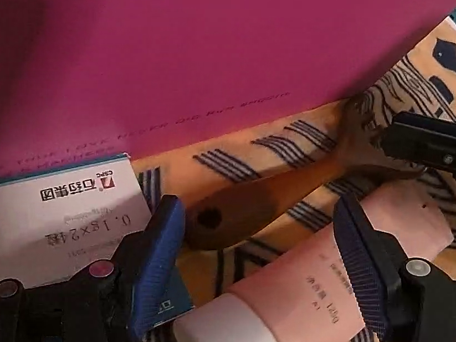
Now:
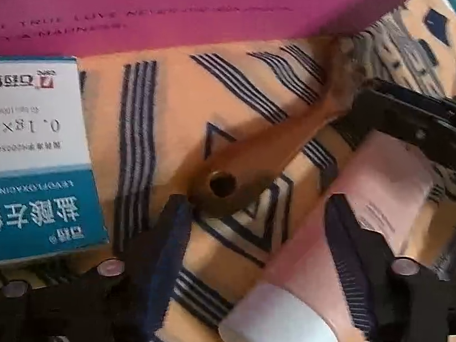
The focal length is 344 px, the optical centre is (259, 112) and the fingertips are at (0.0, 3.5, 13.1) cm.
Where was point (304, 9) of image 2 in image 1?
[314, 84]
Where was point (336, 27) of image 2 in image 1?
[347, 91]
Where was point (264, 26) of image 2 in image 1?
[283, 107]
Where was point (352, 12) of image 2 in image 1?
[360, 74]
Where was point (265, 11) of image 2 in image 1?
[282, 95]
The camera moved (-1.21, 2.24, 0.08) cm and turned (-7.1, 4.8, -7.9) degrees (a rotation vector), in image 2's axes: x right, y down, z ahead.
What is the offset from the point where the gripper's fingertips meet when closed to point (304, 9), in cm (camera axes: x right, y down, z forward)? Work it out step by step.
In image 1: (314, 84)
Lens distortion: too large to triangulate
Depth ≈ 17.0 cm
Right of the camera ≈ 2.3 cm
Down from the camera ≈ -5.3 cm
Offset = (right, down, depth) - fingertips = (2.3, -5.3, 17.0) - (0.0, 3.5, 13.1) = (2.3, -8.8, 3.9) cm
If I closed now, would that point be between the fingertips? no
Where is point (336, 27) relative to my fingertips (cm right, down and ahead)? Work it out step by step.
In image 1: (347, 91)
Lens distortion: too large to triangulate
Depth ≈ 21.6 cm
Right of the camera ≈ 5.0 cm
Down from the camera ≈ -5.5 cm
Offset = (right, down, depth) - fingertips = (5.0, -5.5, 21.6) - (0.0, 3.5, 13.1) = (5.0, -9.0, 8.5) cm
If I closed now, would that point be between the fingertips? no
